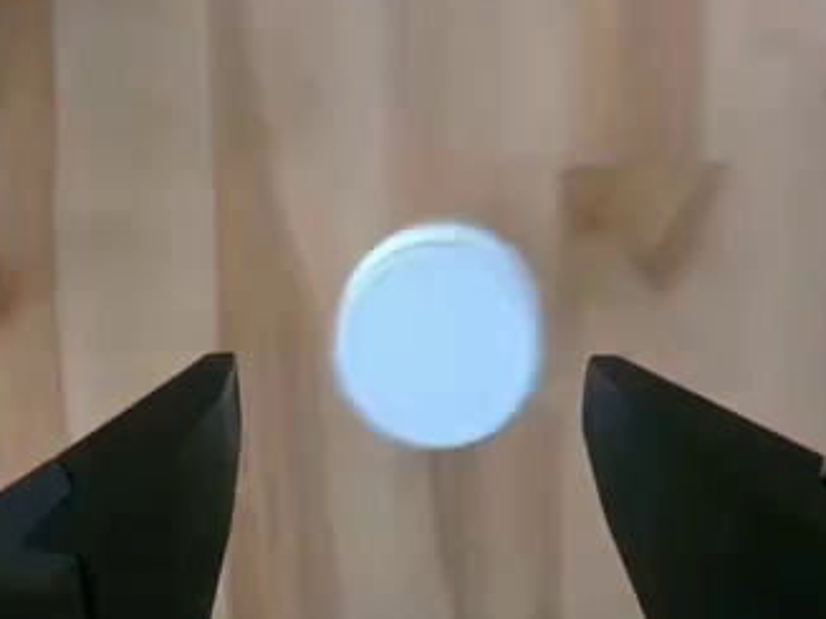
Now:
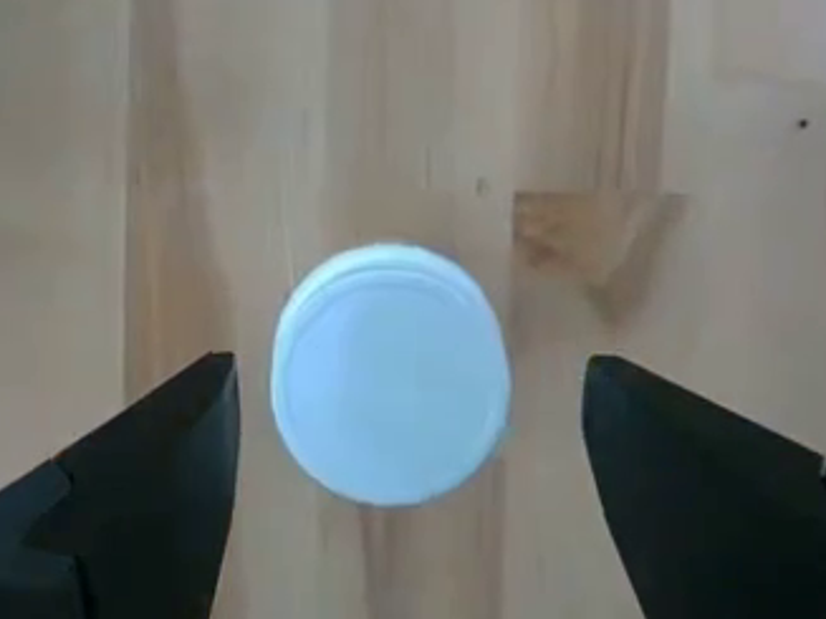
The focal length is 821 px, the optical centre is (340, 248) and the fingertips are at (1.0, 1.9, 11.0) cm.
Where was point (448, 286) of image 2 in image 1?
[488, 261]
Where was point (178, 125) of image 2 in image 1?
[254, 120]
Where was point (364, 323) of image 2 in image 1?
[413, 293]
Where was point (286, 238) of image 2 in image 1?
[353, 217]
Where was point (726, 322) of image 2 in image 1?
[769, 285]
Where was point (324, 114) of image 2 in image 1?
[383, 104]
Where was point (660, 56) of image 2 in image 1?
[697, 31]
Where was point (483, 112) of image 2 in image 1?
[529, 94]
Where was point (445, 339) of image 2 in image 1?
[484, 308]
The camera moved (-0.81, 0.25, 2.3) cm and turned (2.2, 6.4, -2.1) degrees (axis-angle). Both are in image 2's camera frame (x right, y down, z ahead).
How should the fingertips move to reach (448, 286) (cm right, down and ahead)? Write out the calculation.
Same point in image 1: (488, 261)
Lens distortion: small
With the camera's turn undone = (488, 261) rotated by (-2.2, -6.4, 2.1) degrees = (394, 296)
Disparity in x = 394 - 448 = -54 px
Pixels from centre = 394 - 340 = 54 px
Depth = (focal length * move right - pixels from centre * move ahead) / disparity = (821 * (-0.81) - 54 * 2.3) / (-54) = (-665.01 - 124.2) / (-54) = -789.21 / (-54) = 14.6 cm
Right of the camera = (x - centre x) * depth / focal length = (448 - 340) * 14.6 / 821 = 1.9 cm
Down from the camera = (y - centre y) * depth / focal length = (286 - 248) * 14.6 / 821 = 0.7 cm
From the fingertips = (right, down, depth) - fingertips = (1.9, 0.7, 14.6) - (1.0, 1.9, 11.0) = (0.9, -1.2, 3.6) cm
Between the fingers? no
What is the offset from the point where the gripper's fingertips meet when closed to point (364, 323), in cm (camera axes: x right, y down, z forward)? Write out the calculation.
Same point in image 1: (413, 293)
Lens distortion: small
With the camera's turn undone = (413, 293) rotated by (-2.2, -6.4, 2.1) degrees = (319, 325)
Disparity in x = 319 - 364 = -45 px
Pixels from centre = 319 - 340 = -21 px
Depth = (focal length * move right - pixels from centre * move ahead) / disparity = (821 * (-0.81) - (-21) * 2.3) / (-45) = (-665.01 - (-48.3)) / (-45) = -616.71 / (-45) = 13.7 cm
Right of the camera = (x - centre x) * depth / focal length = (364 - 340) * 13.7 / 821 = 0.4 cm
Down from the camera = (y - centre y) * depth / focal length = (323 - 248) * 13.7 / 821 = 1.3 cm
From the fingertips = (right, down, depth) - fingertips = (0.4, 1.3, 13.7) - (1.0, 1.9, 11.0) = (-0.6, -0.6, 2.7) cm
Between the fingers? no
